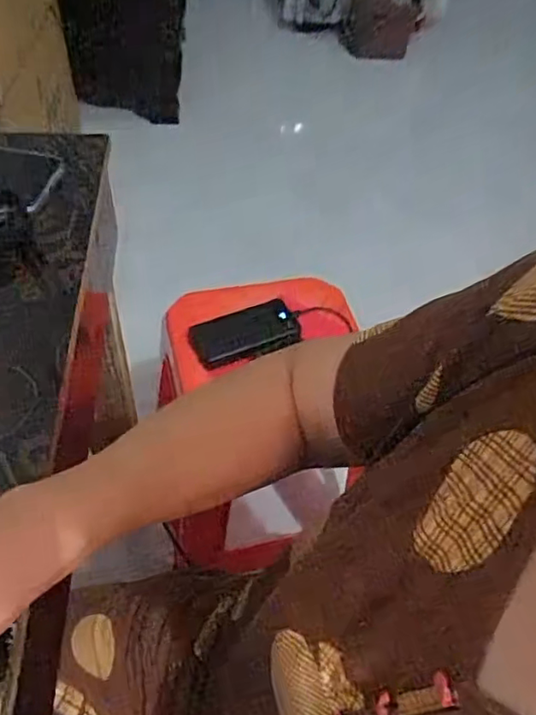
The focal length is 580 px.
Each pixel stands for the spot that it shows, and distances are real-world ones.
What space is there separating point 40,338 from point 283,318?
1.726 feet

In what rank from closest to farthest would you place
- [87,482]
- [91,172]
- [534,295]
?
[534,295], [87,482], [91,172]

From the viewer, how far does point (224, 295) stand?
959mm

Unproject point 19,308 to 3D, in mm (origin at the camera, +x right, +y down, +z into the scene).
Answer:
(-189, -37, 431)

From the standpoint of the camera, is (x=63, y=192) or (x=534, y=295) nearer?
(x=534, y=295)

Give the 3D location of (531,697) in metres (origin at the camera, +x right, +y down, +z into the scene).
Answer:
(0.079, 0.103, 0.178)

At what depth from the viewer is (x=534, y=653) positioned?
0.601 feet

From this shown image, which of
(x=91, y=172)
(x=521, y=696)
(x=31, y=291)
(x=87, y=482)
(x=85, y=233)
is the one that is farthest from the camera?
(x=91, y=172)

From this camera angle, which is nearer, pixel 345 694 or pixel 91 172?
pixel 345 694

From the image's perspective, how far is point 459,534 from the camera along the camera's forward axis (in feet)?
0.759

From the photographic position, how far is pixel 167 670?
509 millimetres

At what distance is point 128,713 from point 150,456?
330 millimetres

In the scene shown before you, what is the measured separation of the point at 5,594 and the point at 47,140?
433 mm

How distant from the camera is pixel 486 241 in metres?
1.205

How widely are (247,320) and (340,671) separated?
673 mm

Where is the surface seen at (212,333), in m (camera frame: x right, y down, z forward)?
(-0.084, -0.034, 0.866)

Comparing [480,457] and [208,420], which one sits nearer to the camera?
[480,457]

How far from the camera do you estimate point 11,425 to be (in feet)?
1.195

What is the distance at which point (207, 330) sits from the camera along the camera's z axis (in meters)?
0.869

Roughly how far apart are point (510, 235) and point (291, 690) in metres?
1.121

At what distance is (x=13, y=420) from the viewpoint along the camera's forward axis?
0.367 metres

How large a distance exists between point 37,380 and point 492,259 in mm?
1057

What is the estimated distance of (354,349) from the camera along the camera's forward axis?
352 millimetres
